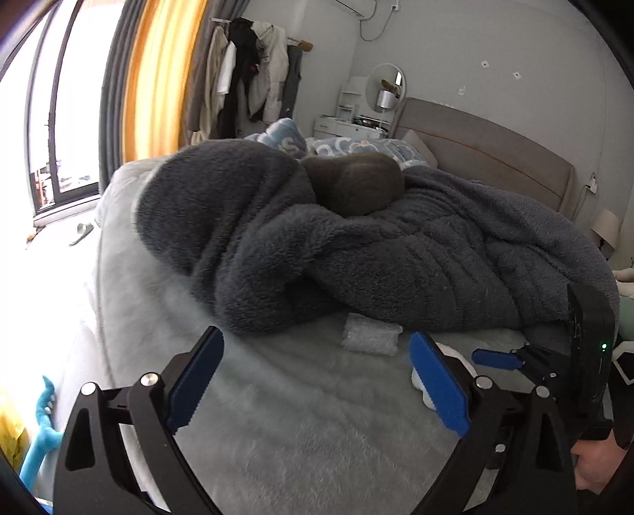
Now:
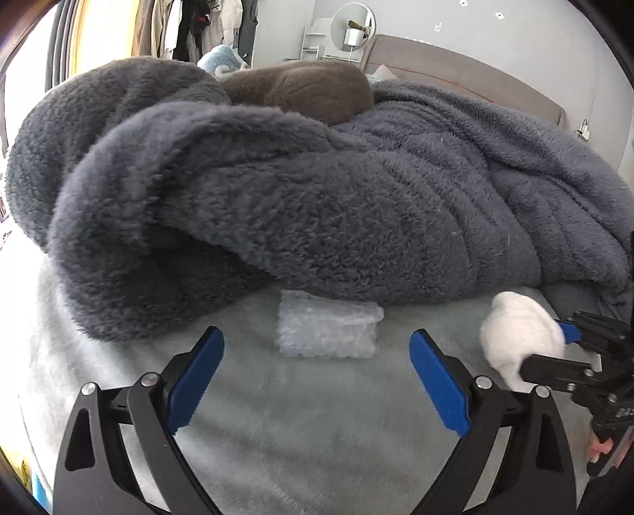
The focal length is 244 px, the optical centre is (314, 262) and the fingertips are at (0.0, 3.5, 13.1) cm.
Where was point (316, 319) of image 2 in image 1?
[367, 329]
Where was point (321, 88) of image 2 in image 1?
[371, 183]
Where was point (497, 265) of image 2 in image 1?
[477, 309]
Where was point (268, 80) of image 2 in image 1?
[336, 173]
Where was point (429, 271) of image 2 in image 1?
[429, 309]
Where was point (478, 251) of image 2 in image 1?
[463, 299]
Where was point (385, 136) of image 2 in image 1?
[410, 222]
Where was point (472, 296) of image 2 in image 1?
[461, 330]
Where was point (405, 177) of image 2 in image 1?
[419, 255]
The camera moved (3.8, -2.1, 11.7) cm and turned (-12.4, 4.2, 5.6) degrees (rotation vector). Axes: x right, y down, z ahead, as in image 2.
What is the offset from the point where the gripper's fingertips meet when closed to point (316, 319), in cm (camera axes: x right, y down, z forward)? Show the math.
Same point in image 1: (367, 329)
Lens distortion: small
With the camera's turn undone = (367, 329) rotated by (12.4, -4.2, -5.6) degrees = (351, 270)
Disparity in y = 270 − 319 = -49 px
Pixels from centre = 270 − 262 = 8 px
Depth = (focal length × move down − pixels from centre × move ahead) / disparity = (244 × (-2.1) − 8 × 11.7) / (-49) = (-512.4 − 93.6) / (-49) = -606 / (-49) = 12.4 cm
Right of the camera = (x − centre x) × depth / focal length = (316 − 314) × 12.4 / 244 = 0.1 cm
Down from the camera = (y − centre y) × depth / focal length = (319 − 262) × 12.4 / 244 = 2.9 cm
From the fingertips = (right, down, depth) − fingertips = (0.1, 2.9, 12.4) − (0.0, 3.5, 13.1) = (0.1, -0.6, -0.7) cm
Is that point where the fingertips would close? yes
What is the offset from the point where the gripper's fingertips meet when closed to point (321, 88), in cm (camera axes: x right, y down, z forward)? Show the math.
Same point in image 1: (371, 183)
Lens distortion: too large to triangulate
Depth ≈ 20.5 cm
Right of the camera ≈ 0.7 cm
Down from the camera ≈ -18.0 cm
From the fingertips = (right, down, depth) − fingertips = (0.7, -18.0, 20.5) − (0.0, 3.5, 13.1) = (0.7, -21.5, 7.4) cm
Is that point where the fingertips would close? no
